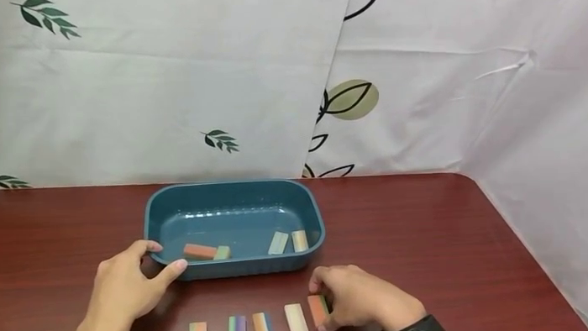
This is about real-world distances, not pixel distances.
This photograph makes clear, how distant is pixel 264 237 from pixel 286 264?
7.5cm

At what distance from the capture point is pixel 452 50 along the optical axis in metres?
0.593

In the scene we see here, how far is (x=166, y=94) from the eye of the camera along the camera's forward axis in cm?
55.2

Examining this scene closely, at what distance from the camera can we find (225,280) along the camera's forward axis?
52.7cm

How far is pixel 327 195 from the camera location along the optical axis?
72.4 centimetres

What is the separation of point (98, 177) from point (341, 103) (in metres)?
0.416

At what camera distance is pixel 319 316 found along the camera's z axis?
0.472 m

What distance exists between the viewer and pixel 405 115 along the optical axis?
2.148 ft

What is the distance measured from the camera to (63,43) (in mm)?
478

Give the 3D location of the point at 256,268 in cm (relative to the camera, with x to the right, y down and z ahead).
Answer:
(-5.1, 15.4, 50.5)

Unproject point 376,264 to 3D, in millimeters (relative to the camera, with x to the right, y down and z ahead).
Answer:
(123, 163, 567)

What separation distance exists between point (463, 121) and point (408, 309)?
1.337ft

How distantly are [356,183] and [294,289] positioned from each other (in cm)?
29.6

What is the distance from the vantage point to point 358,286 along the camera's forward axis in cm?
41.7

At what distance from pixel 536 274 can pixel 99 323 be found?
0.600m

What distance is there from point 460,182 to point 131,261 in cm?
60.0

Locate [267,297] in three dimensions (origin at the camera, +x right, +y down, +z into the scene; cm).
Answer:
(-3.5, 19.8, 50.5)

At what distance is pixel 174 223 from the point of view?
22.33 inches
